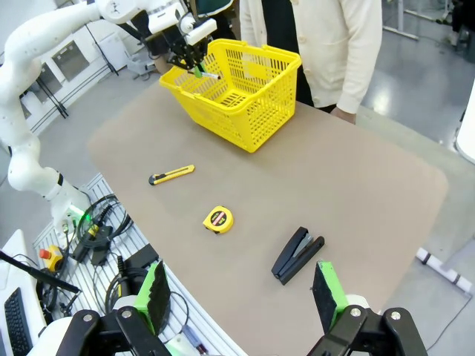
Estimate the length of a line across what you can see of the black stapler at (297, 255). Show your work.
Actual span ≈ 5.3 cm
Edges: (286, 244), (305, 263)
Span in pixels = sqrt((305 - 286)^2 + (263 - 244)^2) = 27 px
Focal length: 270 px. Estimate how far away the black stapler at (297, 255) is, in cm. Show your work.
Distance = focal length * actual span / span in pixels = 270 * 5.3 / 27 = 53.0 cm
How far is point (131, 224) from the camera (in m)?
0.89
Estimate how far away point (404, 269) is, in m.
0.44
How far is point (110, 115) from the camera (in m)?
3.05
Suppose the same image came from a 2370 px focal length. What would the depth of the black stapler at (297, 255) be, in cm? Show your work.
Distance = focal length * actual span / span in pixels = 2370 * 5.3 / 27 = 465.2 cm
